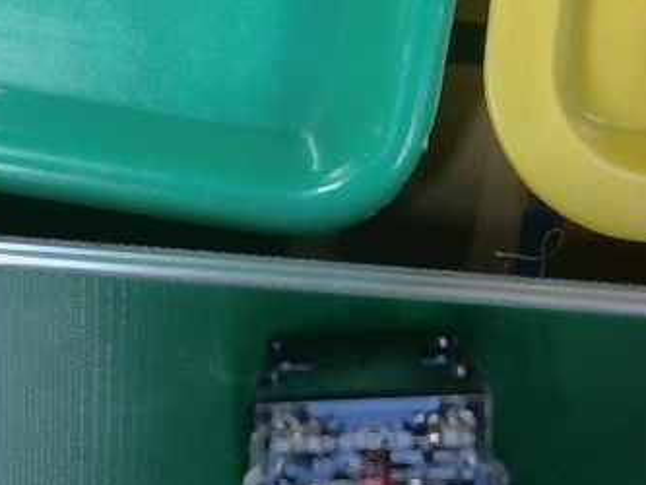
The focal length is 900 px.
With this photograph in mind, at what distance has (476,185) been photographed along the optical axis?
0.731 feet

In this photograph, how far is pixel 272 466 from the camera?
0.14m

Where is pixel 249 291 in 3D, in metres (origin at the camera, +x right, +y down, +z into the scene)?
(-0.013, 0.009, 0.163)

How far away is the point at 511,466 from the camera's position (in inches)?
6.61

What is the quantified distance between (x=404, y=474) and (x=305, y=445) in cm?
1.6

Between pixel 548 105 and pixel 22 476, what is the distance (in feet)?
0.44

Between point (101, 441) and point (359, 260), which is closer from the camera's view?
point (101, 441)

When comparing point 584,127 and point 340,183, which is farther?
point 584,127

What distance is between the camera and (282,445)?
0.451 feet

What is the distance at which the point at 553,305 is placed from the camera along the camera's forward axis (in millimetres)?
165

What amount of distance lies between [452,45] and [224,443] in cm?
10.5

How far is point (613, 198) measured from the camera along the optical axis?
0.21 metres

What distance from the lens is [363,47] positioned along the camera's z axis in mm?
215

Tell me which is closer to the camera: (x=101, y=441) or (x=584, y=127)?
(x=101, y=441)

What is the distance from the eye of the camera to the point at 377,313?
16.4cm

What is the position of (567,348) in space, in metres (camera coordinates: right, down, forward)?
(0.044, 0.019, 0.166)

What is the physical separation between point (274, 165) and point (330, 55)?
0.104 feet

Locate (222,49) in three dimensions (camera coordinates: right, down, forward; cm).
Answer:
(-2.5, -4.8, 22.2)

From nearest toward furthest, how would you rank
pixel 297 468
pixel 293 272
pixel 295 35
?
pixel 297 468 → pixel 293 272 → pixel 295 35

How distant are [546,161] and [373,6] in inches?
2.12

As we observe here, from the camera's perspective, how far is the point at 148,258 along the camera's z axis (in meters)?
0.16

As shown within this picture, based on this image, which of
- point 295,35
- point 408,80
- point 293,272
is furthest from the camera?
point 295,35

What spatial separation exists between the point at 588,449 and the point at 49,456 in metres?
0.10
